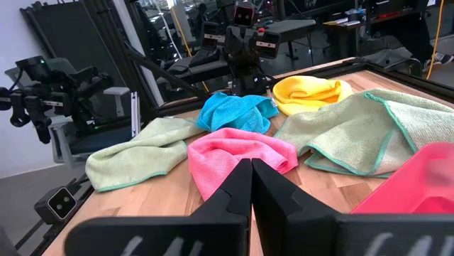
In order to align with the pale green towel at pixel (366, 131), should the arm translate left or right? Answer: Right!
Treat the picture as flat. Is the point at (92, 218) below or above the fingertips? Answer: In the picture, the point at (92, 218) is below the fingertips.
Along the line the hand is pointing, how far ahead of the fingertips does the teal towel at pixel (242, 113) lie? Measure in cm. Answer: About 41.5 centimetres along the axis.
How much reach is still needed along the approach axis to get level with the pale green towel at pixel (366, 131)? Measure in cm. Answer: Around 25.4 centimetres forward.
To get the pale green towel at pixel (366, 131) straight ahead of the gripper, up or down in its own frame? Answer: You'd move down.
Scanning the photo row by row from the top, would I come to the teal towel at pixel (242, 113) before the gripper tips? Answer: Yes.
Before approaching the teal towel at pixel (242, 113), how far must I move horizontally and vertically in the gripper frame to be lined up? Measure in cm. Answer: Go 1.5 centimetres right and 9.7 centimetres down.
